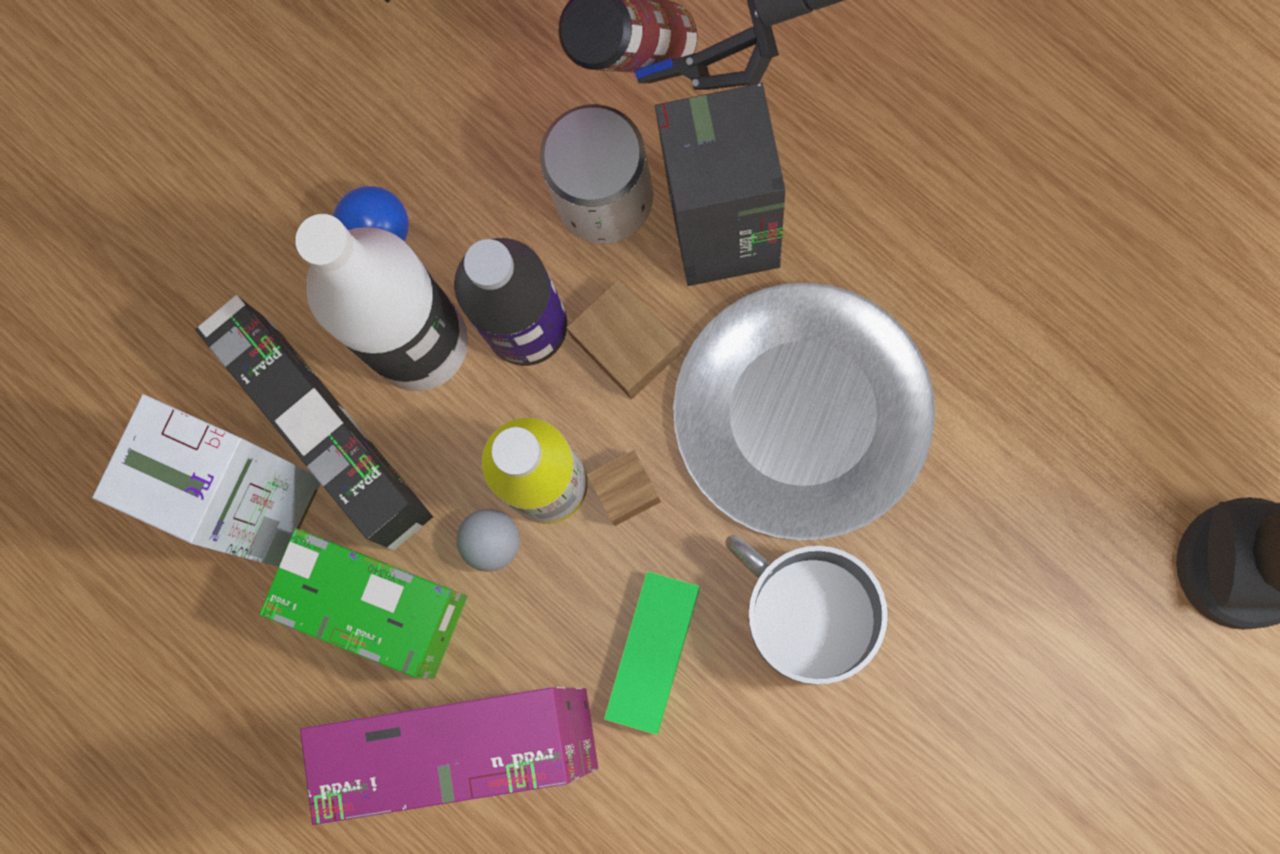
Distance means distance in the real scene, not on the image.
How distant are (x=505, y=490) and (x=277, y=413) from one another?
18.0 centimetres

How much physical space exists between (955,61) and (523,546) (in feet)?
1.599

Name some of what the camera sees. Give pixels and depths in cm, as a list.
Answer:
- bottle (381, 303): 110.6 cm

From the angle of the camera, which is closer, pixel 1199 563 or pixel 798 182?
pixel 1199 563

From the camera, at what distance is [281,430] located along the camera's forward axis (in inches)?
47.98

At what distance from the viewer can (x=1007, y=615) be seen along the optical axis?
4.147ft

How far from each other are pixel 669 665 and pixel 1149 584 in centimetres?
34.9

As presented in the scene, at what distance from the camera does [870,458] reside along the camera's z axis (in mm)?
1281

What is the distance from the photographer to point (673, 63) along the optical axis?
1.205m

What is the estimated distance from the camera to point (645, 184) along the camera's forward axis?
4.112 ft

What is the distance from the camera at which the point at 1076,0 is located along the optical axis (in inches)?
52.32

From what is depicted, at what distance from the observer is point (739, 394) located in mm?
1296

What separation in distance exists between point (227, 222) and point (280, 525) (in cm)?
25.0

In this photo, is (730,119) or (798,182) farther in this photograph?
(798,182)

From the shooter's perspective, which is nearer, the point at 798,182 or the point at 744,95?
the point at 744,95

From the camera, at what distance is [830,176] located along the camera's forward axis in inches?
51.99

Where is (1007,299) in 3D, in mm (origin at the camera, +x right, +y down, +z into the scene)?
(271, -94, 1298)

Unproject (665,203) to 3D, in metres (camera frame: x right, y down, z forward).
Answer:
(0.019, -0.168, 1.325)
